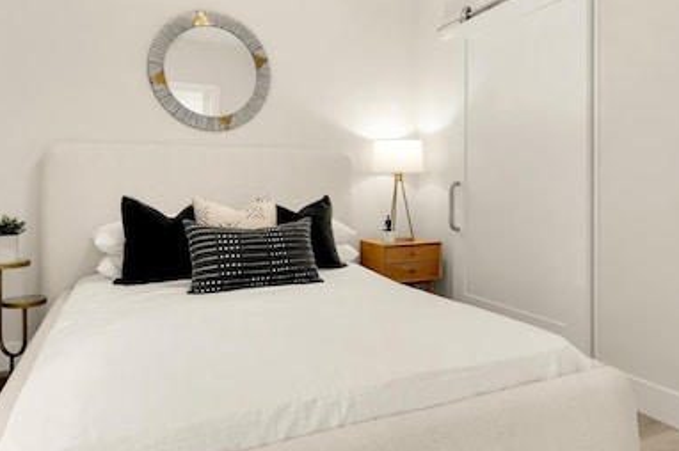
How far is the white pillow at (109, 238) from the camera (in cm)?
265.4
